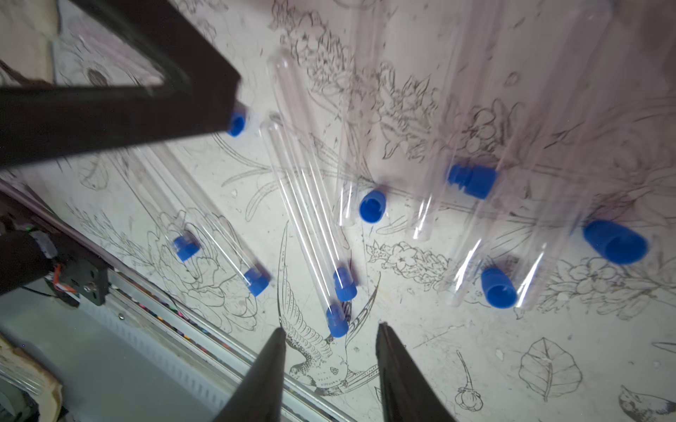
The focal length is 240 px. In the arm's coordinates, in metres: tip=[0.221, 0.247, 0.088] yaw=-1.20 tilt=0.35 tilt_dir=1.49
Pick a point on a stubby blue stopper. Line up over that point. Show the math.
Stubby blue stopper: at (475, 178)
Where the gripper would land: (370, 246)
Error right in the image ≈ 0.055 m
Error up in the image ≈ 0.053 m
Image right, in the arm's axes = (cos(yaw), sin(yaw)) = (cos(-1.20), sin(-1.20)) = (0.362, -0.932)
Image up, in the arm's axes = (-sin(yaw), cos(yaw)) = (0.932, 0.362)
Move = error right * image right + error up * image up = 0.055 * (0.362, -0.932) + 0.053 * (0.932, 0.362) = (0.069, -0.032) m
New position = tip + move = (0.221, 0.247) + (0.069, -0.032) = (0.290, 0.215) m
Distance to move = sqrt(0.069^2 + (-0.032)^2) = 0.076 m
Lined up already (within 0.02 m)? 0.076 >= 0.02, so no
